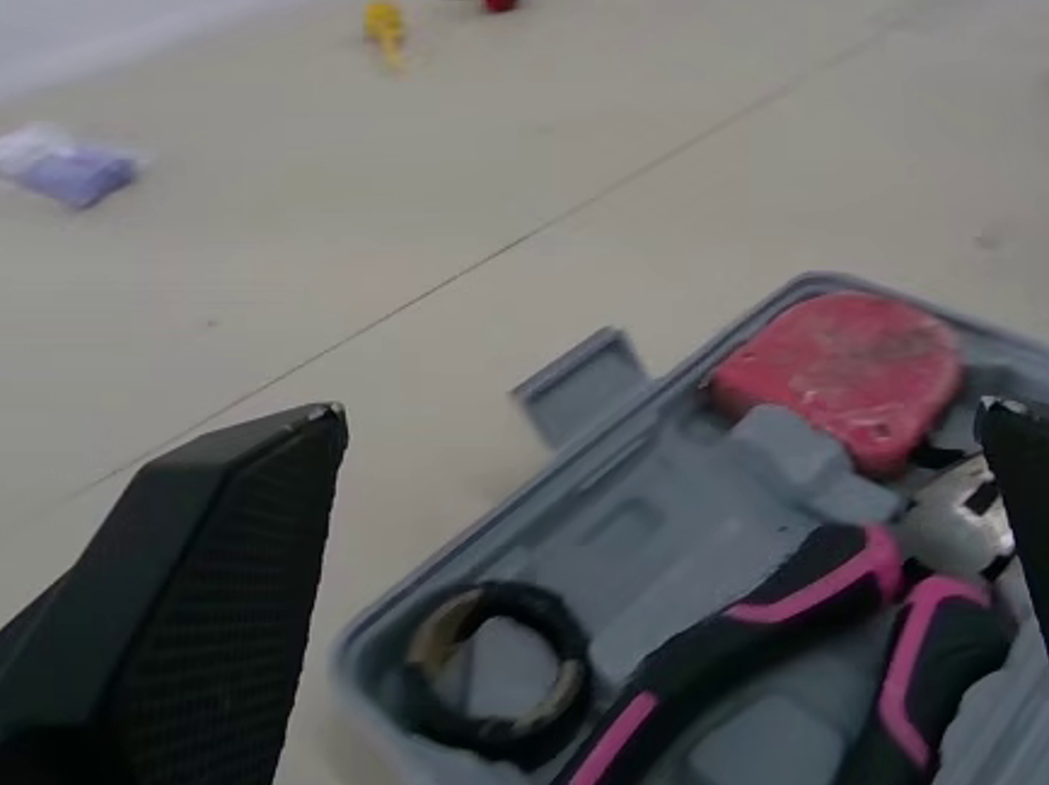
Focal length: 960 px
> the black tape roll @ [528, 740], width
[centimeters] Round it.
around 4 centimeters
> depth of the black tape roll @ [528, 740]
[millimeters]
around 192 millimeters
